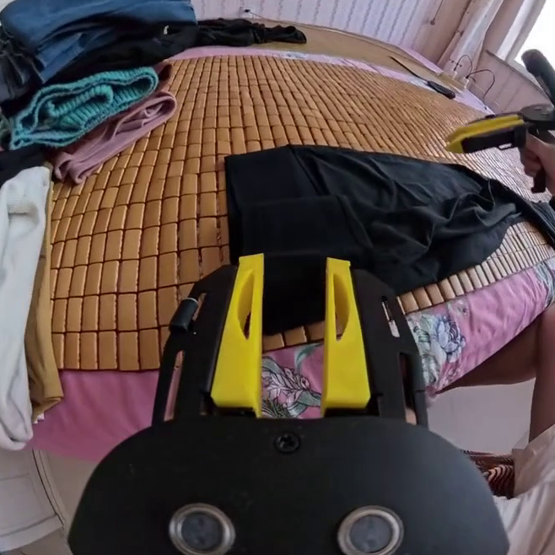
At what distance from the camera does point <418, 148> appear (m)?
0.435 m
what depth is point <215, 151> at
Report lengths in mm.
336 mm
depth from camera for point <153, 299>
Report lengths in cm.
23.5 cm
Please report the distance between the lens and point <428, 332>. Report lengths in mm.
253 mm
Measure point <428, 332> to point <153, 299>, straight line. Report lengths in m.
0.321 m
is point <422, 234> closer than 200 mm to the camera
nope
